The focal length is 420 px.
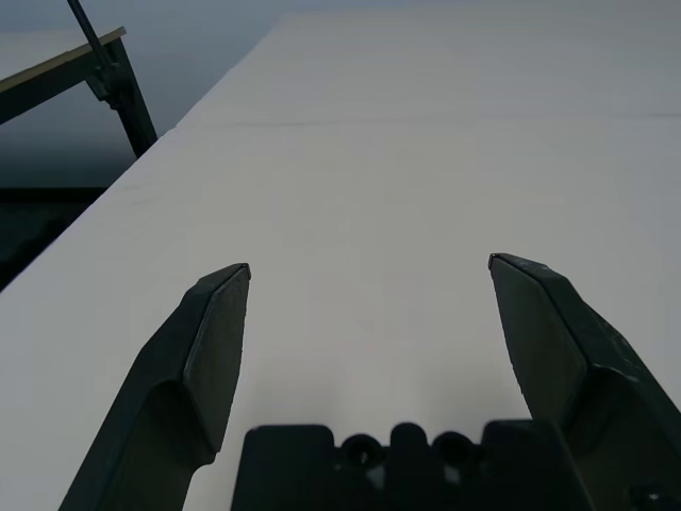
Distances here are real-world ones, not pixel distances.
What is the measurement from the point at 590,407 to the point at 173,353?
3.12 inches

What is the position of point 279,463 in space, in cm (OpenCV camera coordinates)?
(-0.9, 3.0, 6.1)

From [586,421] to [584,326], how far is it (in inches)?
0.70

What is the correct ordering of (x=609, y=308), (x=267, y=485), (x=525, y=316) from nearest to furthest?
(x=267, y=485) < (x=525, y=316) < (x=609, y=308)

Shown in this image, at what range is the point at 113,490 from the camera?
61 millimetres

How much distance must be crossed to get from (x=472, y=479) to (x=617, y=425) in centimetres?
3.3

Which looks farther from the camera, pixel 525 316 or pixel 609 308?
pixel 609 308

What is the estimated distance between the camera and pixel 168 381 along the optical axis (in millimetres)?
75

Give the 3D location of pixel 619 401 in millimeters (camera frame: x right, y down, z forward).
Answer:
(48, 25, 72)

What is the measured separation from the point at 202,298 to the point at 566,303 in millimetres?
80

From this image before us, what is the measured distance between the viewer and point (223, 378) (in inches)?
3.81

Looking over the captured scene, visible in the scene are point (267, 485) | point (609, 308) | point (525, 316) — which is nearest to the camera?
point (267, 485)

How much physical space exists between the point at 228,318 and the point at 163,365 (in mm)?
26

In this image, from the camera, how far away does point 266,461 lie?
6.1cm

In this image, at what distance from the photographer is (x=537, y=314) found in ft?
0.311

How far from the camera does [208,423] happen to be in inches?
3.33

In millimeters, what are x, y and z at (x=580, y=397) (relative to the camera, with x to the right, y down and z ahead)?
(44, 26, 77)

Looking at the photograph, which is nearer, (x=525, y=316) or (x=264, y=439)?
(x=264, y=439)

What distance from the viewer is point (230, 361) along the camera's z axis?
0.103m

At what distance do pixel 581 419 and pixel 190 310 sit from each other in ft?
0.271

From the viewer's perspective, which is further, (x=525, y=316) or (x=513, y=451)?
(x=525, y=316)

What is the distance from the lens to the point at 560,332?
84mm

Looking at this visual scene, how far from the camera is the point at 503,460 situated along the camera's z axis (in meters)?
0.061
